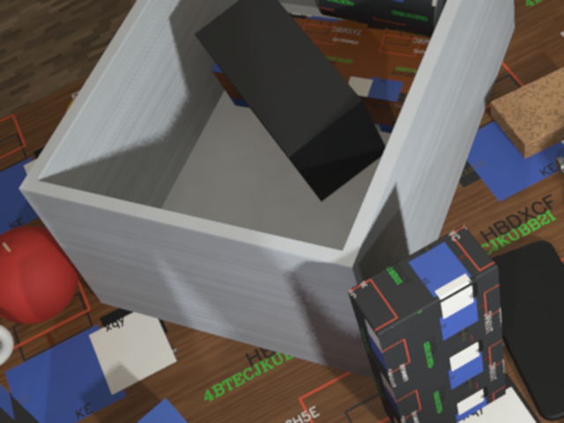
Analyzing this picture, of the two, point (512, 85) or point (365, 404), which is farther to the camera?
point (512, 85)

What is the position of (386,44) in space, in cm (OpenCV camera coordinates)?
(9.0, -14.4, 84.7)

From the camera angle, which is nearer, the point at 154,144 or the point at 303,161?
the point at 303,161

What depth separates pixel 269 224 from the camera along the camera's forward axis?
85.7cm

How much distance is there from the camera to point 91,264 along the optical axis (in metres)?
0.79

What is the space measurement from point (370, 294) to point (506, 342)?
0.20m

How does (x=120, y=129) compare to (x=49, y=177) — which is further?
(x=120, y=129)

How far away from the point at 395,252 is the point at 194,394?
8.10 inches

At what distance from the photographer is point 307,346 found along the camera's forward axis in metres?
0.75

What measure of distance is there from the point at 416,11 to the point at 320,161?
14.9 cm

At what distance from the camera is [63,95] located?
100.7 centimetres

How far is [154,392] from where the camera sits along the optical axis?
789mm

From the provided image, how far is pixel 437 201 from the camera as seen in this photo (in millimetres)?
789

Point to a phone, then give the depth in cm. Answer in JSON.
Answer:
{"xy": [535, 322], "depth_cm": 74.6}

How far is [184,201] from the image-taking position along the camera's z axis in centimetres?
89.1

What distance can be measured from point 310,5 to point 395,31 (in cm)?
17.3

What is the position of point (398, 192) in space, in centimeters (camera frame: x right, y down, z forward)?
(8.1, -1.3, 68.0)

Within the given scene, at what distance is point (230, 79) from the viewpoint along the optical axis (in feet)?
2.52
